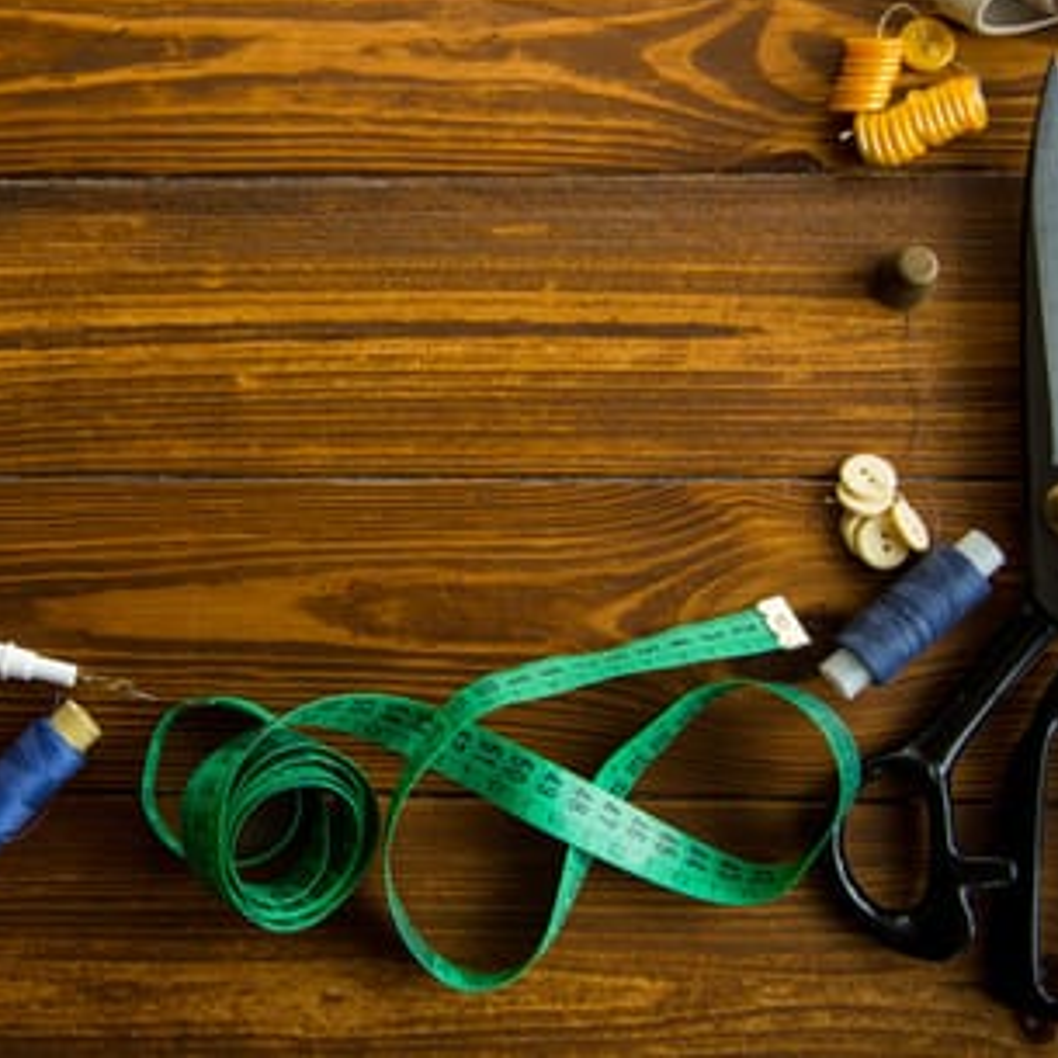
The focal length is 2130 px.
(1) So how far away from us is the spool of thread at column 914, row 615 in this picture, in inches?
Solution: around 22.8 in
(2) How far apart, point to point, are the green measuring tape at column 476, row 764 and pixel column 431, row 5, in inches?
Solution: around 8.7 in
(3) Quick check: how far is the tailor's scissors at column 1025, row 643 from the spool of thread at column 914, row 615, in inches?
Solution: around 1.3 in
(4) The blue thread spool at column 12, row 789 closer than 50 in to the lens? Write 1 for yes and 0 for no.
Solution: 1
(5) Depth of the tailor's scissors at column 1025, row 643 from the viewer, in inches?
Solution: around 22.9 in
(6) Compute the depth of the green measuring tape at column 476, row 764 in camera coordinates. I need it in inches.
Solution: around 23.5 in
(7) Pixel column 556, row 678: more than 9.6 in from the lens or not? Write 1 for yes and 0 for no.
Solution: 1
